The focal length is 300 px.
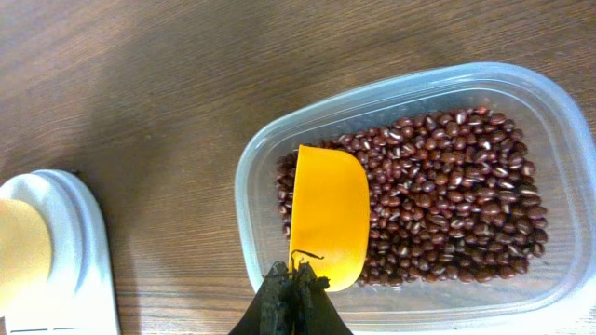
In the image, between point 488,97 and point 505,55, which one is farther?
point 505,55

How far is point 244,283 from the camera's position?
0.25 m

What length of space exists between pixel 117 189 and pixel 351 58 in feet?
0.85

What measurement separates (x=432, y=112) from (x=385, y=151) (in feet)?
0.10

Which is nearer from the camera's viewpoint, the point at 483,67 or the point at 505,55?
the point at 483,67

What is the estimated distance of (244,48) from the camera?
0.26 m

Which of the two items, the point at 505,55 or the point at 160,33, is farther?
the point at 160,33

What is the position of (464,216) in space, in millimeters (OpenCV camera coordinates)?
(90, 26, 160)

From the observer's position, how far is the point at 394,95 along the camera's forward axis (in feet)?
0.47

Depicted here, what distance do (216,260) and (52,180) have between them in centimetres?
18.5

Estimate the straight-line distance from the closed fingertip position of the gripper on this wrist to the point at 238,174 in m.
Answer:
0.09

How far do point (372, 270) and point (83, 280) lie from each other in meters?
0.27

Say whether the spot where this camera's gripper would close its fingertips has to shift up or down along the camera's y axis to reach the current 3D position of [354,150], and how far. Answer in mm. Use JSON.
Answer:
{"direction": "up", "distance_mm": 44}

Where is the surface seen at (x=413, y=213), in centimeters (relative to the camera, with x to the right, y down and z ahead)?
(6.7, 2.6, 17.0)

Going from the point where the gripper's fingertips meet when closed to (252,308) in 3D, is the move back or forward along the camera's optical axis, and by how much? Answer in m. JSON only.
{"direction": "back", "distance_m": 0.030}

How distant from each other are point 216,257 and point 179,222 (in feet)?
0.16

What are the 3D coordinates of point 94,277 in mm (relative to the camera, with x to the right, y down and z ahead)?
(-190, 105, 283)

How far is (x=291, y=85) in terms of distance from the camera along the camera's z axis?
0.24 m

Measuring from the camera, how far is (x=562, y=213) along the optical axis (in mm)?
129

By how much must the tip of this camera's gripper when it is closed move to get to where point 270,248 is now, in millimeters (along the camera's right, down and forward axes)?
(-14, 13, 80)

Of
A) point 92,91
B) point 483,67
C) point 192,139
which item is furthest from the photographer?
point 92,91

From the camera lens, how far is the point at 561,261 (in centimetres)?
12.8

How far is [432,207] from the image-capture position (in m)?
0.17

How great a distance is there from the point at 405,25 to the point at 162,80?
22.0 cm

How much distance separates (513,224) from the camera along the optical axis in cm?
14.9

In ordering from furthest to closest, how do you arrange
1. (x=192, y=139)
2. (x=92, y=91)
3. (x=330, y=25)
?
(x=92, y=91)
(x=192, y=139)
(x=330, y=25)

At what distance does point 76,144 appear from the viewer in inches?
13.02
